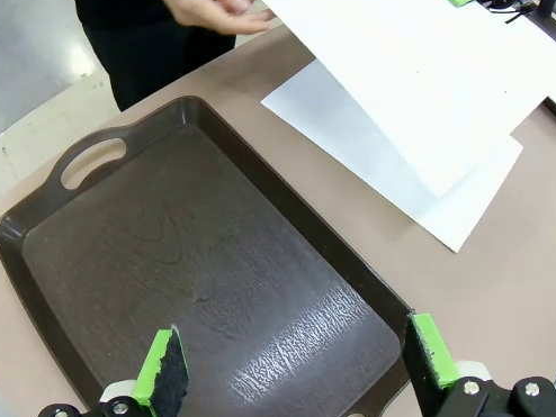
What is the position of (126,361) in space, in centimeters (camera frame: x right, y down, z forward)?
(-14.2, 14.5, 34.8)

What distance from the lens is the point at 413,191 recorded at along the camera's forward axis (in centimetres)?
45.9

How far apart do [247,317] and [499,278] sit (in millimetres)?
291

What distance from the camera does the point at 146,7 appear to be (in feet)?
1.887

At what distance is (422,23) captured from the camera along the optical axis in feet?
1.257

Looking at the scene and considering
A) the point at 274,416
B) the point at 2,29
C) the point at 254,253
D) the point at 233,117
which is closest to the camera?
the point at 274,416

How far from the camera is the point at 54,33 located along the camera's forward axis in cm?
165.9

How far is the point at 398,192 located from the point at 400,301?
0.138 meters

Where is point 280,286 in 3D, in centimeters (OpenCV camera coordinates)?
(0.3, 7.6, 39.3)

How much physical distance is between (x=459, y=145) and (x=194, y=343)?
12.50 inches

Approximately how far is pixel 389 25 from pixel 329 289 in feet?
0.912

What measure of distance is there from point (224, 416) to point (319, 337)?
0.116 m

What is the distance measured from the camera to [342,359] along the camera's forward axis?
36.6 cm

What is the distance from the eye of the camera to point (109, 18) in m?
0.577

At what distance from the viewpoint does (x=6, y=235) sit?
1.224 feet

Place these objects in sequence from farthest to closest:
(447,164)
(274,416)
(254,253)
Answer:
(254,253), (447,164), (274,416)

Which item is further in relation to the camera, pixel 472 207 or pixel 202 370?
pixel 472 207

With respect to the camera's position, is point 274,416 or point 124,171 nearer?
point 274,416

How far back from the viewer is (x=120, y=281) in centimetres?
38.1

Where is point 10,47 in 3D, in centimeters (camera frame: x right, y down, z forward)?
(-133.2, -80.2, 160.8)

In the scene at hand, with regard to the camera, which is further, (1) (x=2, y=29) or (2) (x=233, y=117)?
(1) (x=2, y=29)

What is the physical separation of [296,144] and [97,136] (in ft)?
0.760

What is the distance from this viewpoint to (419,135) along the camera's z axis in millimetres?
370
